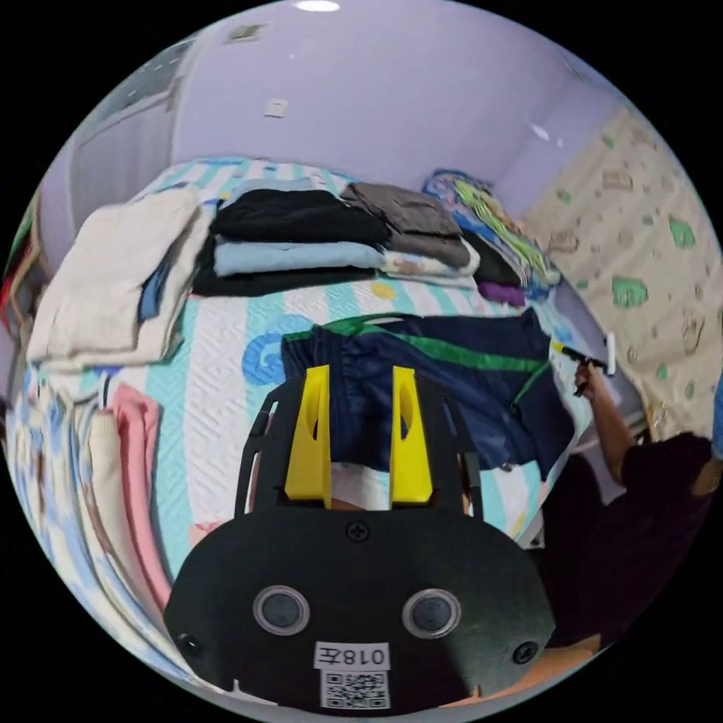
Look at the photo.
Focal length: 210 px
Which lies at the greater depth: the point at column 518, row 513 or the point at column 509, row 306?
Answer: That's the point at column 509, row 306.
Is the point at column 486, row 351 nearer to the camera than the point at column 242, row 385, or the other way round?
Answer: Closer: the point at column 242, row 385
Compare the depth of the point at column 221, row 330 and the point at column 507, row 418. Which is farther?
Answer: The point at column 507, row 418 is the more distant one.
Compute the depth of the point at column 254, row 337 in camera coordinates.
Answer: Close to 12.6in.
